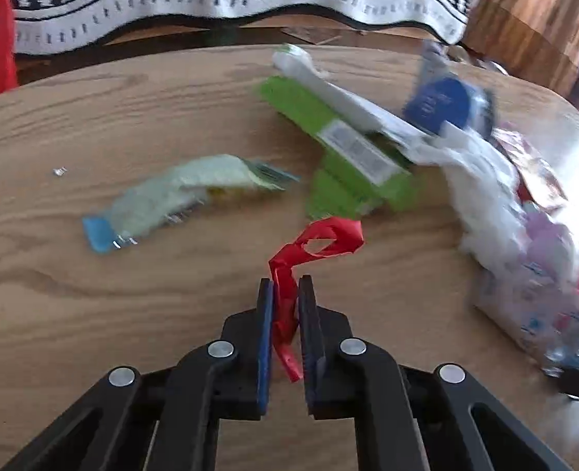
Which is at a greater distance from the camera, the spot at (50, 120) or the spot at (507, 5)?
The spot at (507, 5).
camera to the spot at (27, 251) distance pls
0.123 m.
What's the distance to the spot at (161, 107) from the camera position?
0.194 m.
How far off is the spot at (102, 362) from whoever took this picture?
0.106 m.
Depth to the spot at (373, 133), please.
0.158 m.
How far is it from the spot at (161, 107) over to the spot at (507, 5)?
2.303 m.
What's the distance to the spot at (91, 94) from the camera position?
0.195 m.
